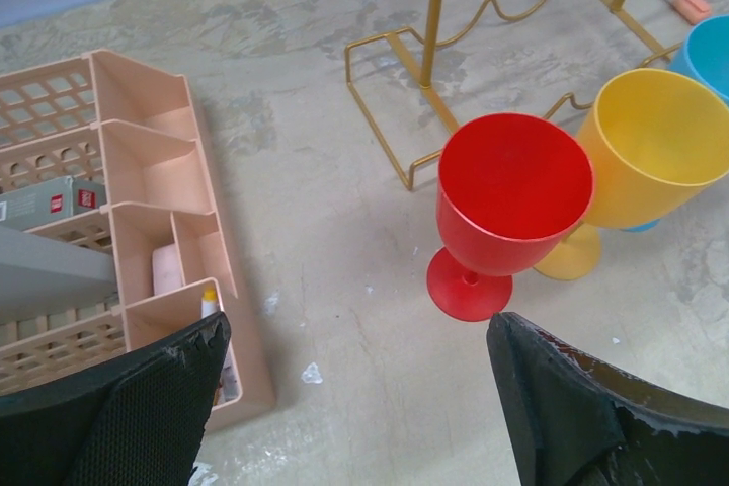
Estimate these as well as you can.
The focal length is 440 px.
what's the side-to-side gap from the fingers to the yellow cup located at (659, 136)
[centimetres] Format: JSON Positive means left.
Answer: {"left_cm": -19.0}
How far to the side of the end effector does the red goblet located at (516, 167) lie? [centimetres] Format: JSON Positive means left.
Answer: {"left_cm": -8.9}
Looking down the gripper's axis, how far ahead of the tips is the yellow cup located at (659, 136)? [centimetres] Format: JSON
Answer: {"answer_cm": 17.0}
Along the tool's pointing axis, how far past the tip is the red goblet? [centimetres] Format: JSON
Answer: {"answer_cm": 14.3}
